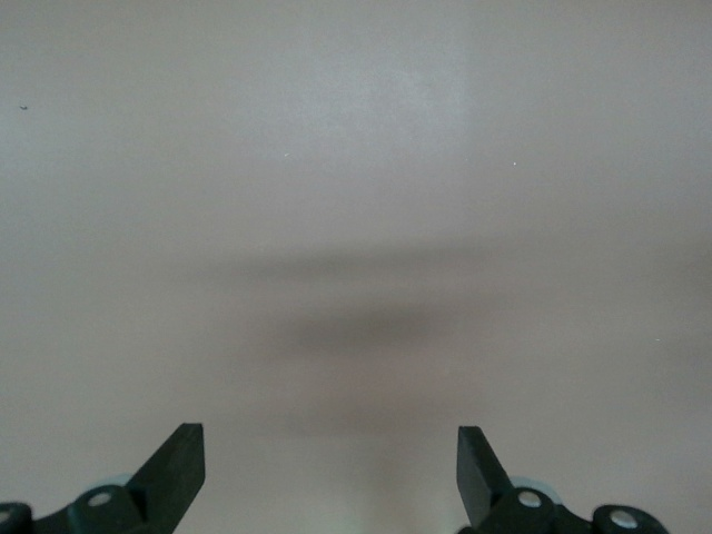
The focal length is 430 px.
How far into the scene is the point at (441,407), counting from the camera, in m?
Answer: Close to 0.590 m.
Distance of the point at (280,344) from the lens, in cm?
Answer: About 57.2 cm from the camera.
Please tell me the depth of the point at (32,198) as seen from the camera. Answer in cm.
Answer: The point at (32,198) sits about 53.1 cm away.
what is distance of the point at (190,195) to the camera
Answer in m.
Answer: Roughly 0.529 m from the viewpoint.
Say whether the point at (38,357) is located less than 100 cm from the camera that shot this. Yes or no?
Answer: yes
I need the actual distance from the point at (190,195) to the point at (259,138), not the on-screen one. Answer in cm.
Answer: Roughly 11.1 cm in a straight line.
